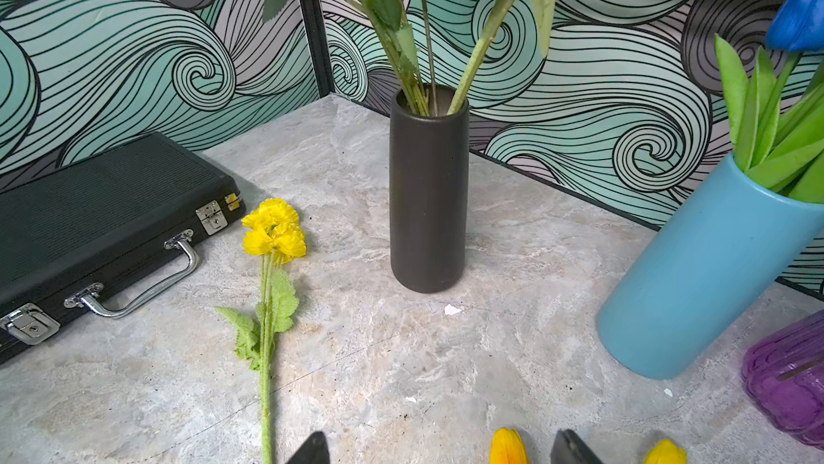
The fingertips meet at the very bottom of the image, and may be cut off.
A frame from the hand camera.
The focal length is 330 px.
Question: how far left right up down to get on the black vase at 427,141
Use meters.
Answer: The planar move that aligns the end effector with the black vase at 427,141 is 0.008 metres to the left and 0.044 metres up.

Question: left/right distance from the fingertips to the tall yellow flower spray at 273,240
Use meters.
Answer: The left-right offset of the tall yellow flower spray at 273,240 with respect to the end effector is 0.211 metres to the left.

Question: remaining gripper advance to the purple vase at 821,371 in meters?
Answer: Along the gripper's pointing direction, the purple vase at 821,371 lies ahead of the fingertips by 0.171 metres.

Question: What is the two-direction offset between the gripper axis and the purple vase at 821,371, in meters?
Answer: The sideways and vertical offset from the gripper's axis to the purple vase at 821,371 is 0.356 metres to the right and 0.134 metres down.

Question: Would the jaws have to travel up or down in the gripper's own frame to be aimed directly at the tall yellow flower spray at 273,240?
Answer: In the end effector's frame, pointing straight at the tall yellow flower spray at 273,240 requires the gripper to move down.

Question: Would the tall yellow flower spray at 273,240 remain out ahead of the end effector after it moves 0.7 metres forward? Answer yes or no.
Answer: No.

